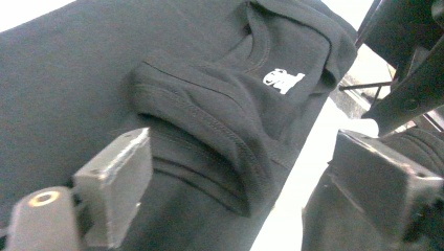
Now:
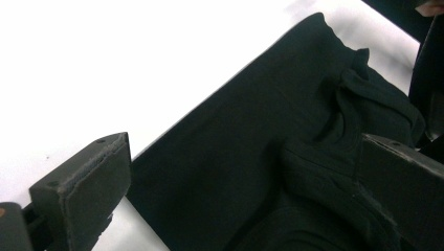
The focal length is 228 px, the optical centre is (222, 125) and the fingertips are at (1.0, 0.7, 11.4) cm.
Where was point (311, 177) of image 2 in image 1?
[159, 89]
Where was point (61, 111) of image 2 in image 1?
out of view
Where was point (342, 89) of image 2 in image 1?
[253, 5]
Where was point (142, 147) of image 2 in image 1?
out of view
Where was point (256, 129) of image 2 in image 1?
[126, 46]
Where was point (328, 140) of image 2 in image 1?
[221, 61]
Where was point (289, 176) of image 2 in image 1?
[136, 90]
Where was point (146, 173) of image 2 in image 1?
out of view
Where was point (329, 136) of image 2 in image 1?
[226, 57]
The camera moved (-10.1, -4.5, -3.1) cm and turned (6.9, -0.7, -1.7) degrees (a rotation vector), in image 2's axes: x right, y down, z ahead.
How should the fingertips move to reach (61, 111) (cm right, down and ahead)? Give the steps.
Same point in image 1: out of view, so can't triangulate
Depth by eye ~ 16.7 cm
Right of the camera = (x - centre x) * depth / focal length = (61 - 222) * 16.7 / 228 = -11.8 cm
Down from the camera = (y - centre y) * depth / focal length = (111 - 125) * 16.7 / 228 = -1.0 cm
Offset = (right, down, depth) - fingertips = (-11.8, -1.0, 16.7) - (1.0, 0.7, 11.4) = (-12.8, -1.7, 5.3) cm
Between the fingers? no
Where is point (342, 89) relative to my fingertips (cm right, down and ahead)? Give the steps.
Same point in image 1: (253, 5)
Lens distortion: small
Without the rotation = (253, 5) rotated by (-6.9, 0.7, 1.7) degrees = (257, 39)
Parallax in x = 257 - 342 = -85 px
Pixels from centre = 257 - 222 = 35 px
Depth = (focal length * move right - pixels from centre * move ahead) / parallax = (228 * (-10.1) - 35 * (-3.1)) / (-85) = (-2302.8 - (-108.5)) / (-85) = -2194.3 / (-85) = 25.8 cm
Right of the camera ~ 13.8 cm
Down from the camera ~ -4.1 cm
Offset = (right, down, depth) - fingertips = (13.8, -4.1, 25.8) - (1.0, 0.7, 11.4) = (12.8, -4.8, 14.4) cm
Between the fingers? no
